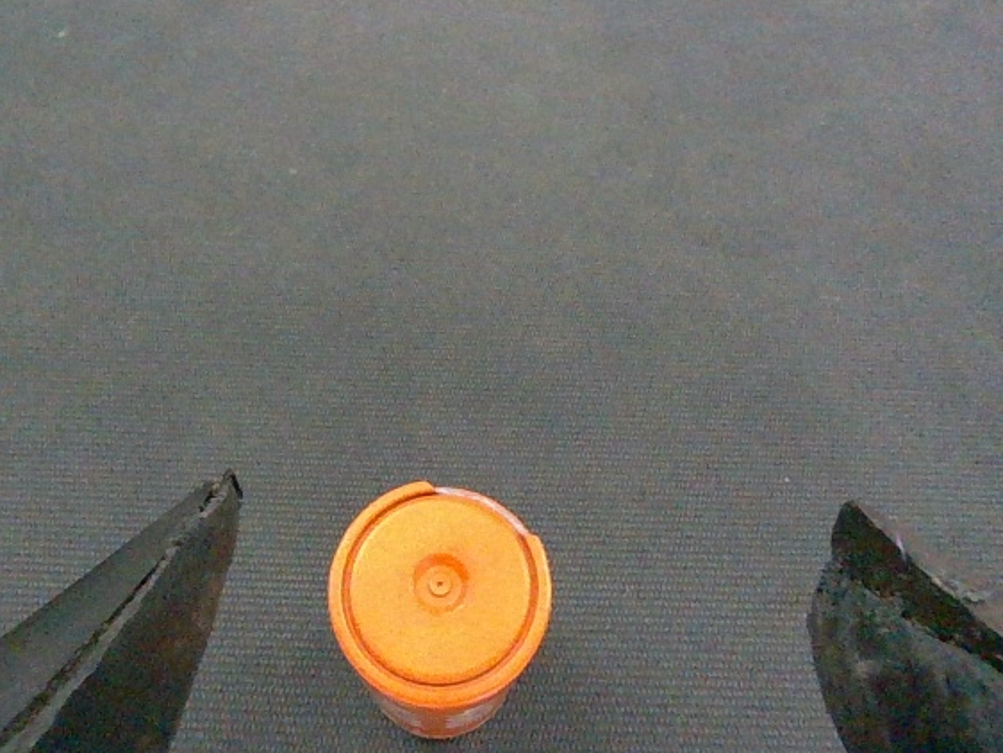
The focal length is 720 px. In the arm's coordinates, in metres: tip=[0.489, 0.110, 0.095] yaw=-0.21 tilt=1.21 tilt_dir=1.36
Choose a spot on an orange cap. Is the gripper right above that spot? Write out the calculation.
Orange cap: at (441, 609)
Spot straight below the gripper: (492, 622)
Error right in the image ≈ -0.011 m
Error up in the image ≈ 0.002 m
Image right, in the arm's axes = (cos(yaw), sin(yaw)) = (cos(-0.21), sin(-0.21)) = (0.978, -0.208)
Image up, in the arm's axes = (-sin(yaw), cos(yaw)) = (0.208, 0.978)
Move = error right × image right + error up × image up = -0.011 × (0.978, -0.208) + 0.002 × (0.208, 0.978) = (-0.010, 0.004) m
Goal = tip + move = (0.489, 0.110) + (-0.010, 0.004) = (0.479, 0.114) m
Length of the move = √((-0.010)² + 0.004²) = 0.011 m
Lined up (within 0.02 m)? 0.011 < 0.02, so yes
